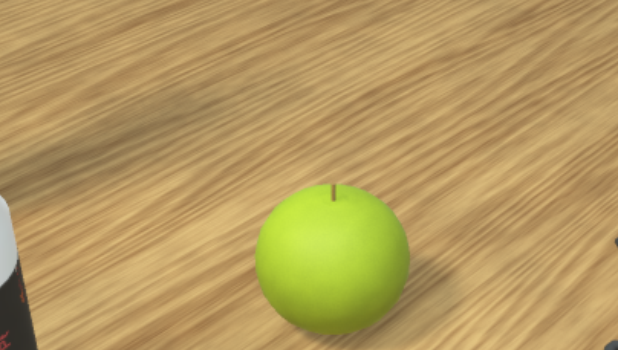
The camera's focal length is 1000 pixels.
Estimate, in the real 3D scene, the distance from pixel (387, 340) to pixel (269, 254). 8.4 centimeters
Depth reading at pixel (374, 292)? 51.0 centimeters
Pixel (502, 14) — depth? 91.2 centimeters
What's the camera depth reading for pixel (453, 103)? 77.3 centimeters
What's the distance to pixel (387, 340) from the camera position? 54.5 centimeters
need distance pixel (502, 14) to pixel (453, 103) 17.5 centimeters
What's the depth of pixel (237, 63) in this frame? 83.3 centimeters
